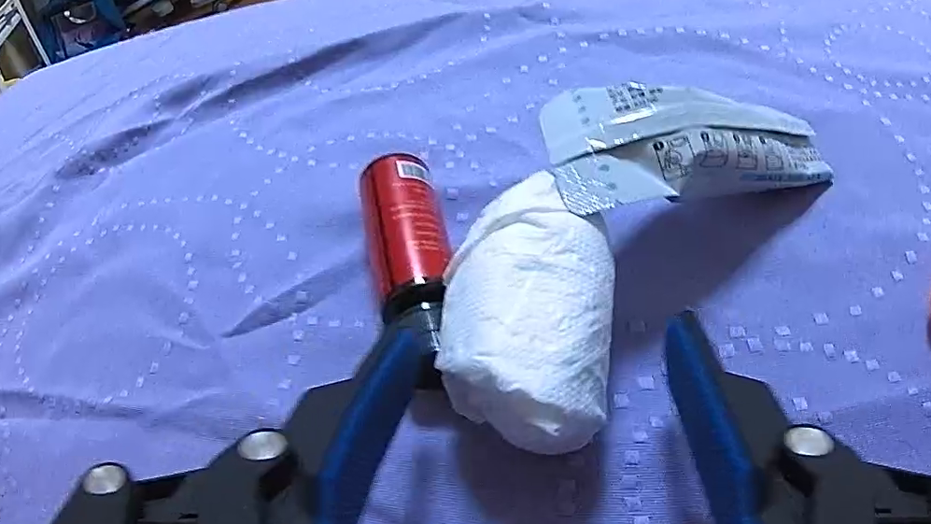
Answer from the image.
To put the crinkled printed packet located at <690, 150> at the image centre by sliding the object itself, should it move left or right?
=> left
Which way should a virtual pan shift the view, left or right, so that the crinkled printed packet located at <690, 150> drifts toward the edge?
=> left
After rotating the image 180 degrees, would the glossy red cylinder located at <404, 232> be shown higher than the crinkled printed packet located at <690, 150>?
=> yes
